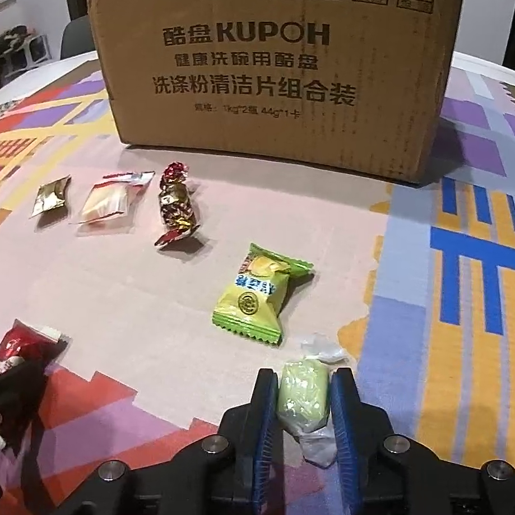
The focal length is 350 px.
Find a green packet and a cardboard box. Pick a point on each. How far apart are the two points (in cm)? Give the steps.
Green packet: at (250, 302), depth ~ 14.0 cm
Cardboard box: at (306, 42), depth ~ 14.7 cm
Offset in the image plane ~ 13.4 cm
Depth offset = 14.7 - 14.0 = 0.7 cm
Distance = sqrt(offset in the image plane**2 + depth offset**2) = sqrt(13.4**2 + 0.7**2) = 13.4 cm
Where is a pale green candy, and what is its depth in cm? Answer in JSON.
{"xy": [303, 409], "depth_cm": 11.3}
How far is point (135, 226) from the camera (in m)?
0.183
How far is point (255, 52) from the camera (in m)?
0.157
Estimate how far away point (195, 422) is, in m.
0.119
